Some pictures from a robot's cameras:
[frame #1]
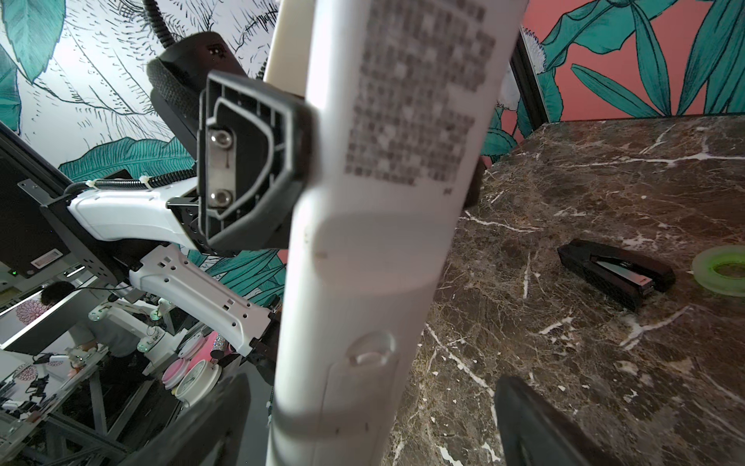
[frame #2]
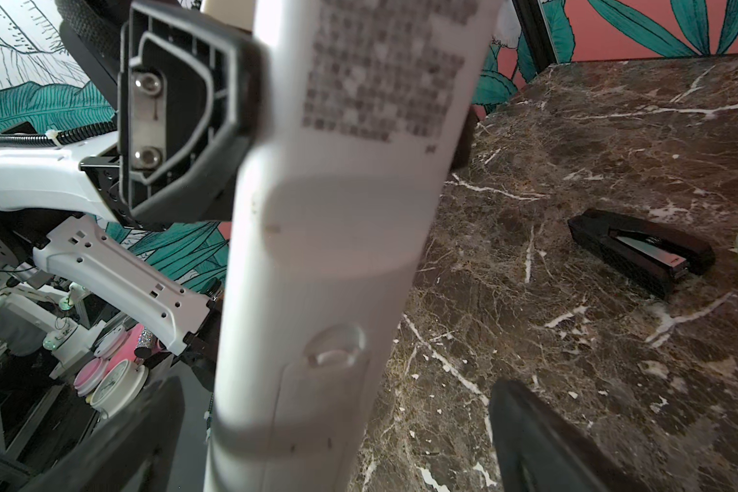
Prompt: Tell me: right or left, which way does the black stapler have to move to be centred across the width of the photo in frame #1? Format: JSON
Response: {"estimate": "left"}

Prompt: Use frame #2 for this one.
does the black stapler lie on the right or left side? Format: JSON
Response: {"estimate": "right"}

